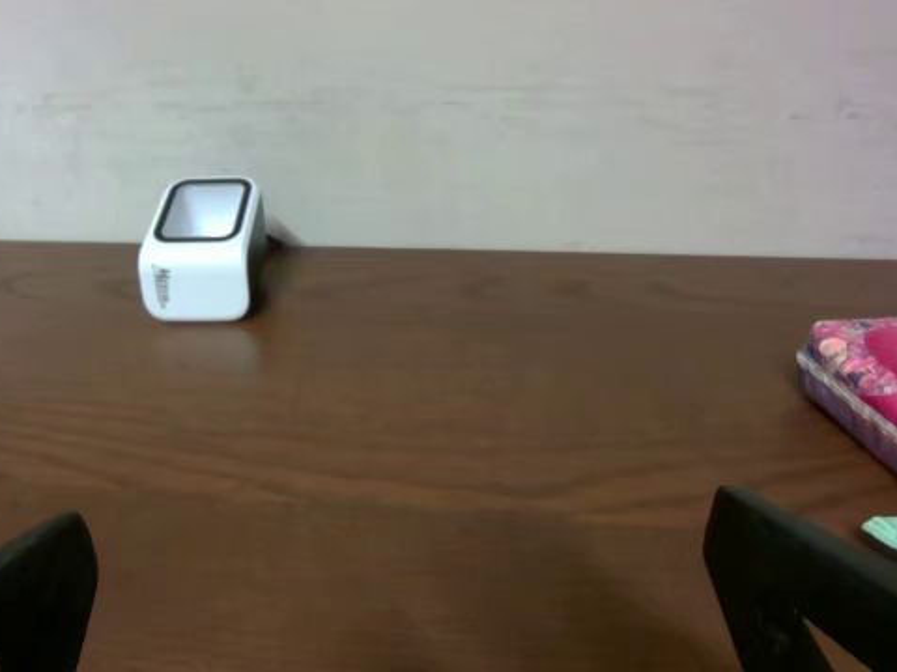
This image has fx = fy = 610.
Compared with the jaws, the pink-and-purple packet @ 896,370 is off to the right.
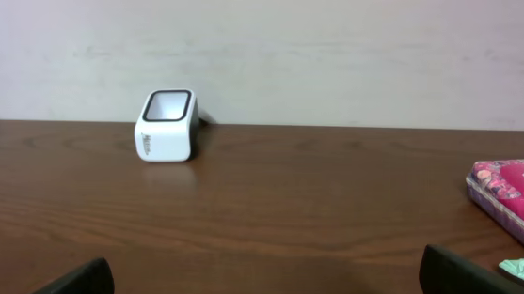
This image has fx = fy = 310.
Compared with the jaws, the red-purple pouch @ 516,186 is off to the right.
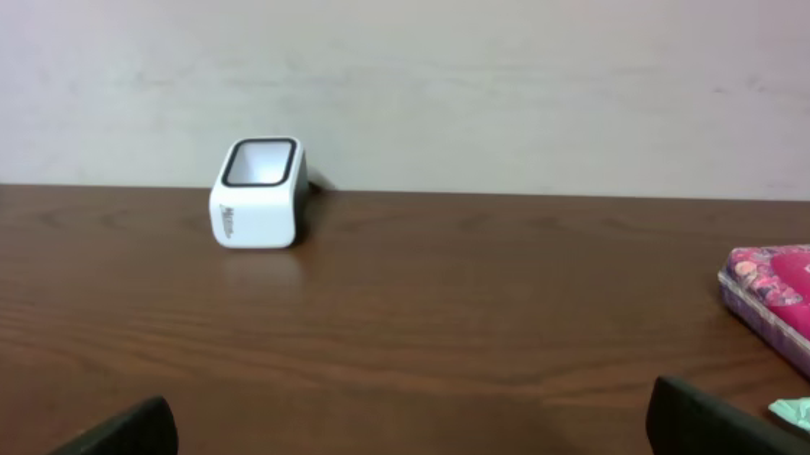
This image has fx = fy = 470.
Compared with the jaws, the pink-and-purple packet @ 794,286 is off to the right.
